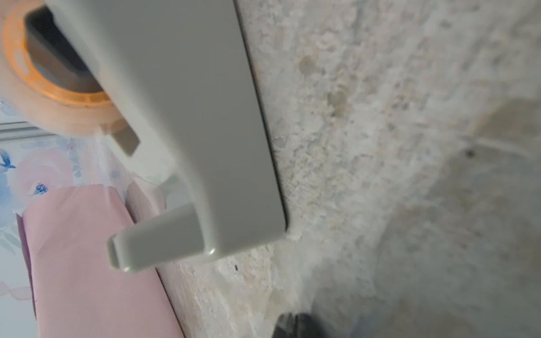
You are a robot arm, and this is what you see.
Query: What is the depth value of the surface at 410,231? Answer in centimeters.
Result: 6.1 centimeters
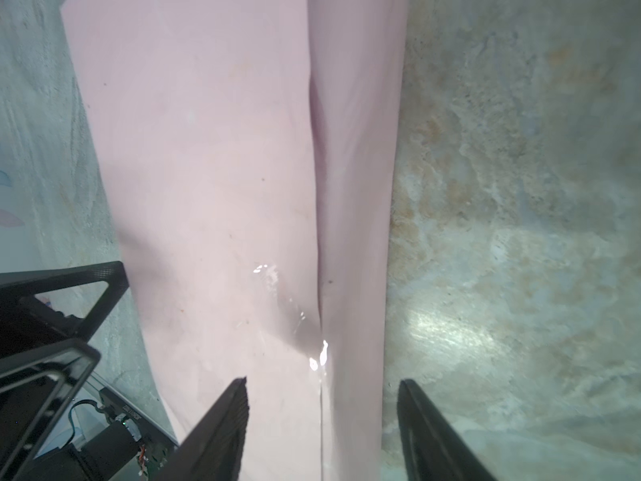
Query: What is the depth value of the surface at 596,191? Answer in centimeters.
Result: 11.0 centimeters
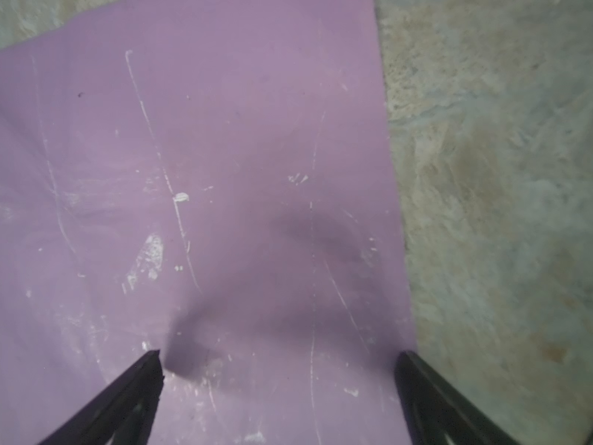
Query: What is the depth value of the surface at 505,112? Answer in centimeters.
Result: 9.1 centimeters
